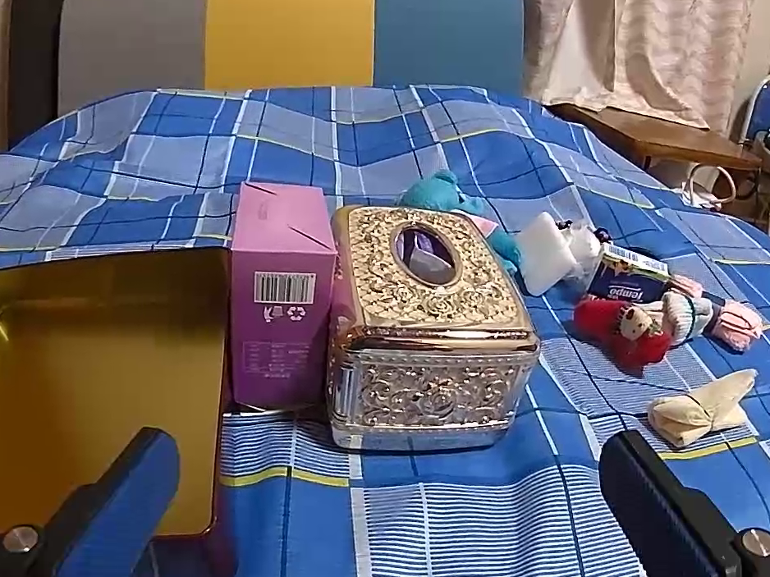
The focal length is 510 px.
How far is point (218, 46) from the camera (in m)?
0.99
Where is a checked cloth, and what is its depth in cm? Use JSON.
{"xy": [434, 530], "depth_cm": 26.6}
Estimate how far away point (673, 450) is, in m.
0.33
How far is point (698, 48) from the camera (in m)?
1.28
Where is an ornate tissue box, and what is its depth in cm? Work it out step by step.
Location: (434, 333)
Opposite edges: (336, 329), (533, 329)
Size in pixels = 533 - 336 = 197 px
True size: about 11.4 cm
Distance = focal length * true size / size in pixels = 510 * 11.4 / 197 = 29.5 cm
